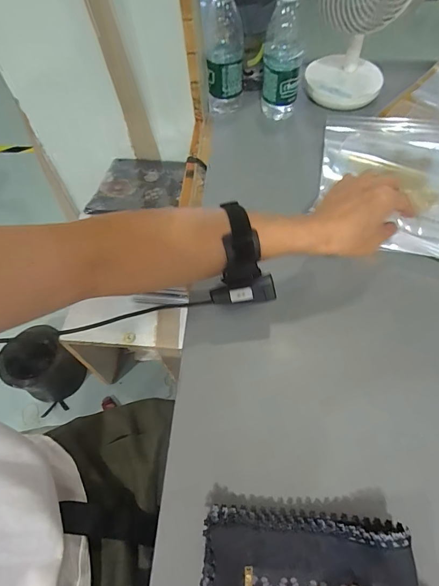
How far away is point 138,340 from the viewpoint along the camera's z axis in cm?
82.8

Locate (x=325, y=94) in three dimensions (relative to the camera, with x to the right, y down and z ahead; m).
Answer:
(0.184, -0.338, 0.623)

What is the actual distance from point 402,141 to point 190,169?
329 millimetres

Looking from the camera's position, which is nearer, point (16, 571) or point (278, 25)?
point (16, 571)

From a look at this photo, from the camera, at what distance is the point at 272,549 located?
290mm

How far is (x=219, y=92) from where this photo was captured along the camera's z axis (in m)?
0.620

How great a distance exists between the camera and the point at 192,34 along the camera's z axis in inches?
20.98

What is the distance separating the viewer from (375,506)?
12.03 inches

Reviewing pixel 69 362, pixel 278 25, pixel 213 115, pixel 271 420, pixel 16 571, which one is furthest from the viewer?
pixel 69 362

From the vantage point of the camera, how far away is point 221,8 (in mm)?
549

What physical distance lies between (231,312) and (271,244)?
9.6 cm

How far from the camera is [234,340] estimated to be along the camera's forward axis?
1.359ft

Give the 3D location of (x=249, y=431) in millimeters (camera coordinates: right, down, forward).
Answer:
(37, 169, 411)

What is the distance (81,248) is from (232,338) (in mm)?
190

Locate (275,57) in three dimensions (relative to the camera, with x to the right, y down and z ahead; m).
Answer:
(0.087, -0.354, 0.561)

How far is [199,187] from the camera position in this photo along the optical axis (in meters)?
0.578

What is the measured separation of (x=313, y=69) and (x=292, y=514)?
699mm

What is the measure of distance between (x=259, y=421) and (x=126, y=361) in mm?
821

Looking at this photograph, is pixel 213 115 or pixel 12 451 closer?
pixel 12 451

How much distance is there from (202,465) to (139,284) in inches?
8.85

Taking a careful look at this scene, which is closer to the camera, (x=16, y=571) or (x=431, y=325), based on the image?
(x=16, y=571)

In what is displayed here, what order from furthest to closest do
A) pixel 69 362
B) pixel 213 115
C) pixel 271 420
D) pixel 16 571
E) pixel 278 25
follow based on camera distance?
pixel 69 362 > pixel 213 115 > pixel 278 25 > pixel 271 420 > pixel 16 571

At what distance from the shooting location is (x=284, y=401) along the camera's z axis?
0.414m
